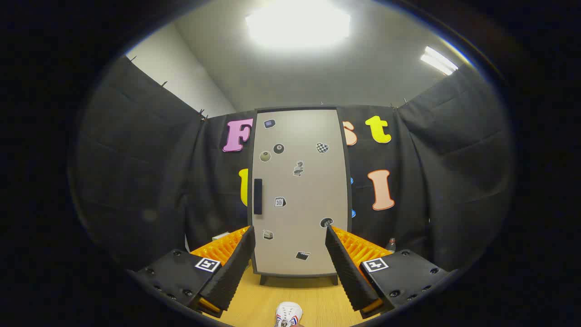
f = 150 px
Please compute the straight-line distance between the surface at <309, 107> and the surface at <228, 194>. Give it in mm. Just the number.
851
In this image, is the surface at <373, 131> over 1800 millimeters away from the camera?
no
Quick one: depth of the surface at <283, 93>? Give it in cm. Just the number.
209.2
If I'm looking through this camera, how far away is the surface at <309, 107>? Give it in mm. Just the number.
588
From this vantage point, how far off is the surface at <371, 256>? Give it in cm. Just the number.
8.0
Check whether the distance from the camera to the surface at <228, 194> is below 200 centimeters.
yes
